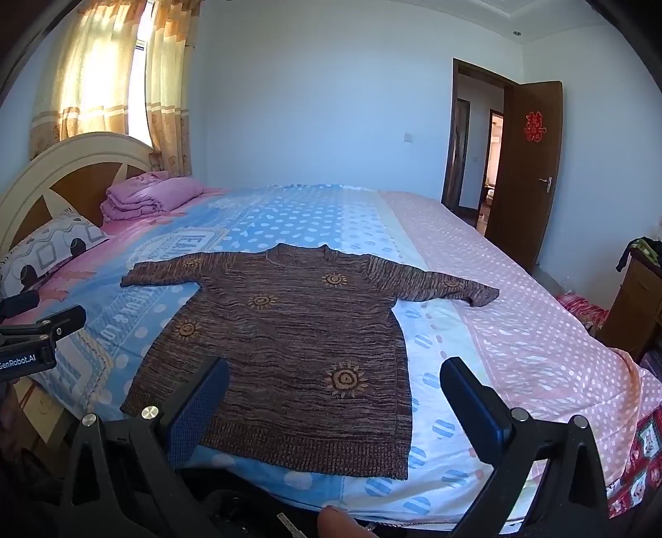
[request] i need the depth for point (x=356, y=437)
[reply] Looks like 25.0 centimeters.
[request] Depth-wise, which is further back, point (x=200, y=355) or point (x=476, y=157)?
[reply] It would be point (x=476, y=157).
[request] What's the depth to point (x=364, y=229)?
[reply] Its depth is about 82.3 centimeters.
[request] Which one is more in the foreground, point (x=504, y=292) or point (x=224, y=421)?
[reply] Pretty sure it's point (x=224, y=421).
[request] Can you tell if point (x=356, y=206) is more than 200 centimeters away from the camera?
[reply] No.
